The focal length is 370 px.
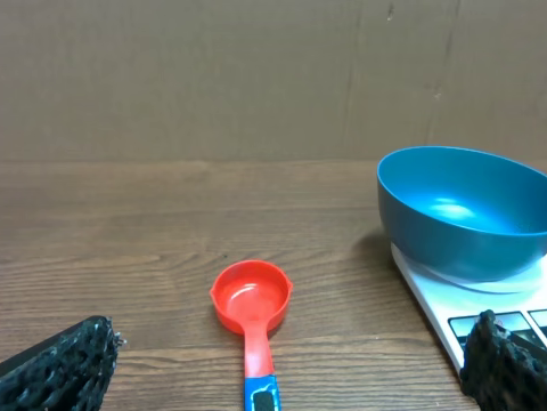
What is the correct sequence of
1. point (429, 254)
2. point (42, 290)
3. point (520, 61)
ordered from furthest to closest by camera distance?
point (520, 61) → point (42, 290) → point (429, 254)

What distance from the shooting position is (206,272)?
0.373 meters

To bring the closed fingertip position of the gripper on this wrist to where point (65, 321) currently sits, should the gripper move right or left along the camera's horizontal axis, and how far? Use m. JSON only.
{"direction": "left", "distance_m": 0.178}

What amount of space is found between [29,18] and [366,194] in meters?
0.504

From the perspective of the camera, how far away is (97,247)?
40.9 centimetres

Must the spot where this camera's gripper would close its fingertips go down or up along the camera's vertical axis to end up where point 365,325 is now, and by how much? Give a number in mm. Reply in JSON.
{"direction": "down", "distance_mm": 69}

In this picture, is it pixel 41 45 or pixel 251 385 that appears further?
pixel 41 45

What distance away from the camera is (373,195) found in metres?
0.514

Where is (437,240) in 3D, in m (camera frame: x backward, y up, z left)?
(-0.280, -0.027, -0.127)

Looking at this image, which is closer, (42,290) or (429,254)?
(429,254)

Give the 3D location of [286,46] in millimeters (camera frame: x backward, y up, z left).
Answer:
(-532, 228, -19)

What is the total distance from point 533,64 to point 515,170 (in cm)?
32.5

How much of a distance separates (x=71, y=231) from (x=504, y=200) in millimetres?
475

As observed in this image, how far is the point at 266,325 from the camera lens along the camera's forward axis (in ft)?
0.919

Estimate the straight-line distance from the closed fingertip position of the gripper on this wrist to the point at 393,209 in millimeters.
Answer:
235

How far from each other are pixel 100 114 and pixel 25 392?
0.569 meters

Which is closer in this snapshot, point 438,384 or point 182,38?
point 438,384

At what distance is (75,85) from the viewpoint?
545 mm

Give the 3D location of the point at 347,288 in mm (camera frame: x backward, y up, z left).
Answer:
(-352, -79, -71)

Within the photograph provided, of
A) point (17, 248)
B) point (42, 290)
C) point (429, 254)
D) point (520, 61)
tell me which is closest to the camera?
point (429, 254)

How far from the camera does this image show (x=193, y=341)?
299mm

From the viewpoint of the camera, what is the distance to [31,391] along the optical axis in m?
0.070

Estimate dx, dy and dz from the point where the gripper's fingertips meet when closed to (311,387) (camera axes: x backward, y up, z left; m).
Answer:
(-0.168, -0.096, -0.023)

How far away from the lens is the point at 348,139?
23.93 inches

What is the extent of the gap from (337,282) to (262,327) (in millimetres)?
108

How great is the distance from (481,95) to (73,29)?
0.612 meters

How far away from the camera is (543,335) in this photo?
0.905 ft
